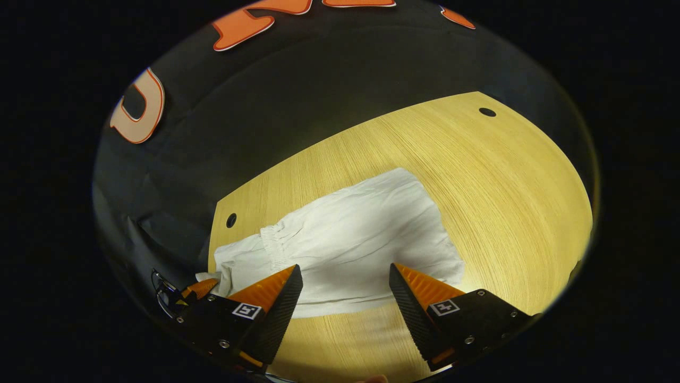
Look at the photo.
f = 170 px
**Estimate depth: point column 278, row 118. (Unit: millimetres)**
359 mm

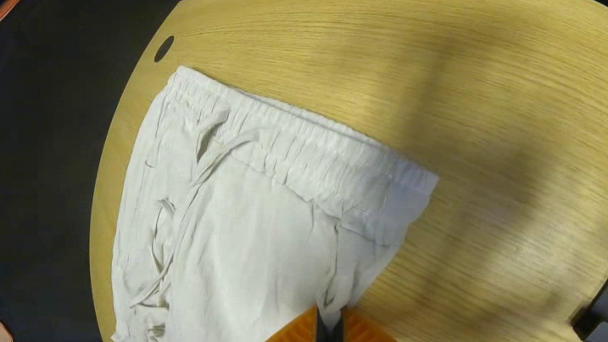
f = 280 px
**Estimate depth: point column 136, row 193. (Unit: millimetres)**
284 mm

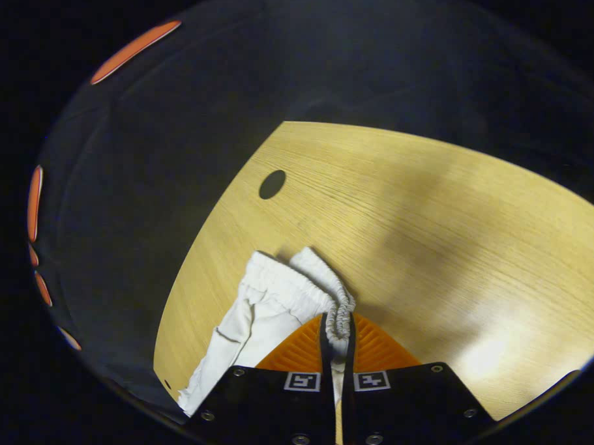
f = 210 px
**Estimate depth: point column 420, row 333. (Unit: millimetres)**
120 mm

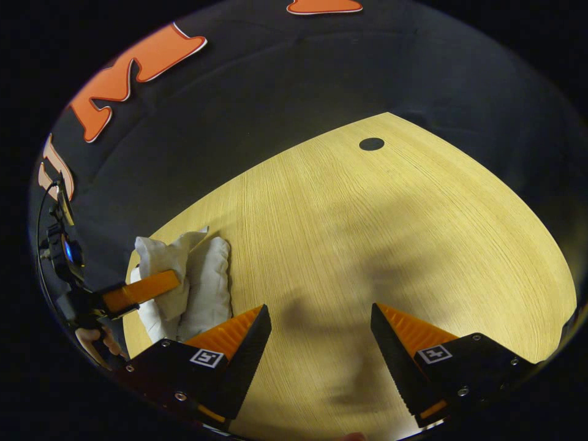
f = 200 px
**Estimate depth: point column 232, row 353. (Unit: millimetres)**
80 mm

